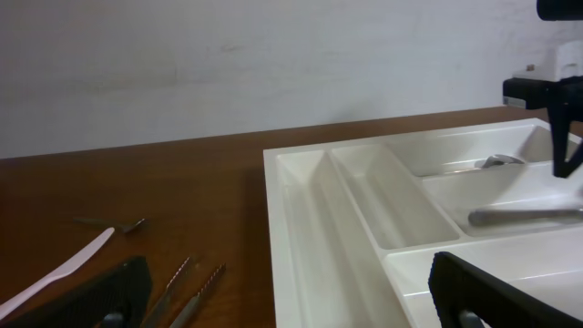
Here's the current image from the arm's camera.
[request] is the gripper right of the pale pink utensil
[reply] yep
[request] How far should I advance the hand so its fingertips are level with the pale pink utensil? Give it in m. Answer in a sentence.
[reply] The along-axis distance from the fingertips to the pale pink utensil works out to 0.171 metres.
